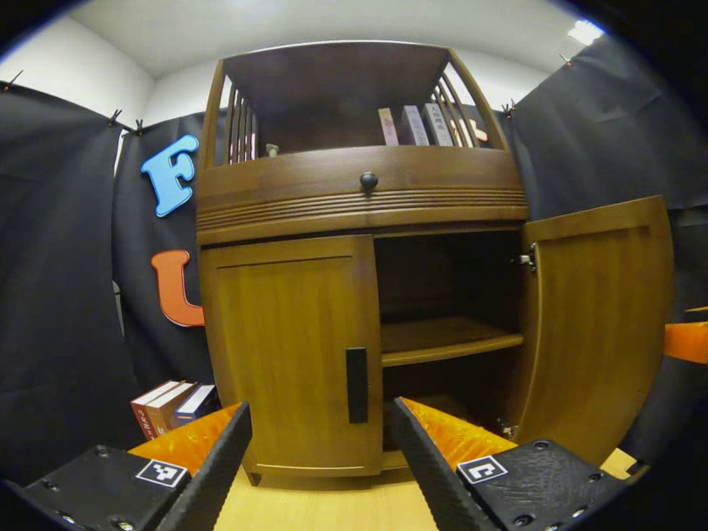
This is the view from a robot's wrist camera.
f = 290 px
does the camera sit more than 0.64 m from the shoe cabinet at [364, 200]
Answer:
No
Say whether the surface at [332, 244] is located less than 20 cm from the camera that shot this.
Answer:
No
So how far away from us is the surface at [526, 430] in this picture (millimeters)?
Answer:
About 343 mm
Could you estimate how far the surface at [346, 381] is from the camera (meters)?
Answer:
About 0.374 m
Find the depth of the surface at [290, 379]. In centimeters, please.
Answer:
About 38.5 cm
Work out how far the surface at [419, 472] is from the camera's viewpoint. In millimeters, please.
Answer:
About 87 mm
